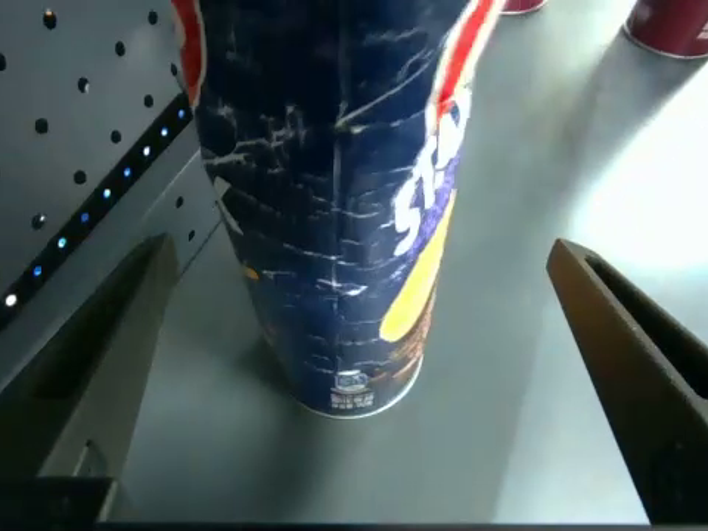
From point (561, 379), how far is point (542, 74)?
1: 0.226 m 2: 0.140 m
1
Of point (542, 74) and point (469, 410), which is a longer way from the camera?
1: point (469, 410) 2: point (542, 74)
2
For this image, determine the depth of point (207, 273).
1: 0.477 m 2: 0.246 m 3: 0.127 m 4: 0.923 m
2
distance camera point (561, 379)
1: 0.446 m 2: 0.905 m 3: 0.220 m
3
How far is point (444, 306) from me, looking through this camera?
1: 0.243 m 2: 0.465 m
1
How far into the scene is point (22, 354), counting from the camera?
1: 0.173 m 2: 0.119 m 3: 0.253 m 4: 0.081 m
1
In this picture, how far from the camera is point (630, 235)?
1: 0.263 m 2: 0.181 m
1
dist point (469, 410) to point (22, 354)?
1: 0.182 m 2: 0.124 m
1
